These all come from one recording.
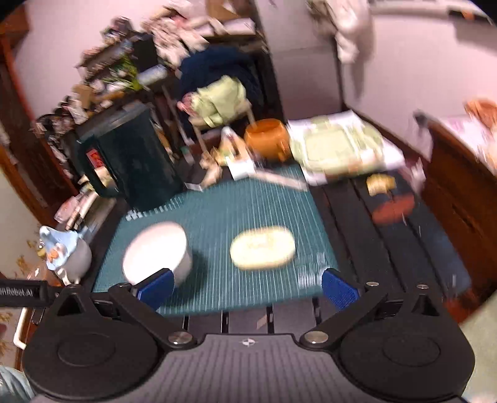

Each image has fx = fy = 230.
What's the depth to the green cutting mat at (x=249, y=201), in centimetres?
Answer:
~45.1 cm.
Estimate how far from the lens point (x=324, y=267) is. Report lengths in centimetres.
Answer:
~30.5 cm.
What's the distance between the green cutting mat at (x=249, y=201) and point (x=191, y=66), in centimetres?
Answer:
~115.3 cm.
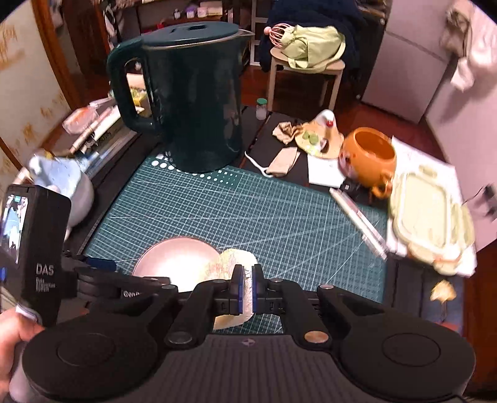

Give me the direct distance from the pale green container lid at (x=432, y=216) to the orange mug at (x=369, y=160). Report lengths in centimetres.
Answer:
~16.4 cm.
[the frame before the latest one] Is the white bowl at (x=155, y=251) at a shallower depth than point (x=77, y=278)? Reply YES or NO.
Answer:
YES.
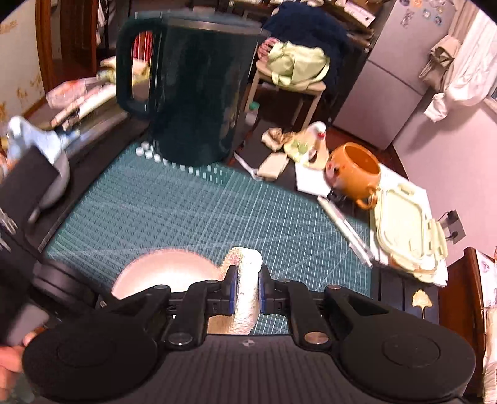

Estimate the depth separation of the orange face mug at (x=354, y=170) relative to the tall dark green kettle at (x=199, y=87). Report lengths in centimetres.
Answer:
~9.8 cm.
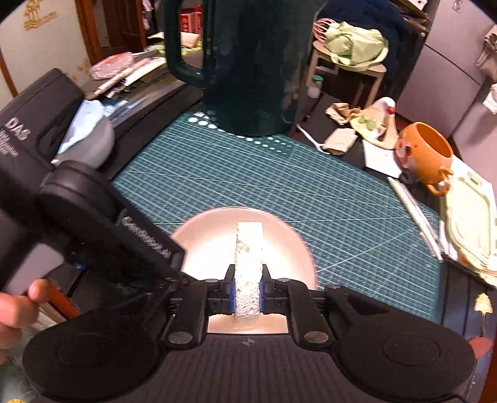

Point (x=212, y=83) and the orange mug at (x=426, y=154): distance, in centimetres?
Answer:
~33.0 cm.
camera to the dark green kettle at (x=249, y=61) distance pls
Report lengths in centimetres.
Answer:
~23.5 cm.
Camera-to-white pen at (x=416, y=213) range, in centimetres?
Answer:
~26.4 cm.
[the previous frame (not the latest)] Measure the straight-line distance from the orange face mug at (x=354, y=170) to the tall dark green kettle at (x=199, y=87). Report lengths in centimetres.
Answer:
~28.0 cm.
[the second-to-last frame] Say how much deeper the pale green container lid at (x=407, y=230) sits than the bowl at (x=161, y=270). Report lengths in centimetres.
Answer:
~16.7 cm.
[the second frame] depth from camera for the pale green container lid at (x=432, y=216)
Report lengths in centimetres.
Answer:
~32.1 cm.
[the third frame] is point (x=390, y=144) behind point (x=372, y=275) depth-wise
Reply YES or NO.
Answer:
YES.
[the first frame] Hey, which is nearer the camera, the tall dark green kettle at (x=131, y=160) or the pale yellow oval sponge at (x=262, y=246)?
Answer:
The pale yellow oval sponge.
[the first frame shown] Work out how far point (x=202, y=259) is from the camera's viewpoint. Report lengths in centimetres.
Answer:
~37.4 cm.
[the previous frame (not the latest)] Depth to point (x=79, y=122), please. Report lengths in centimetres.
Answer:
~30.4 cm.
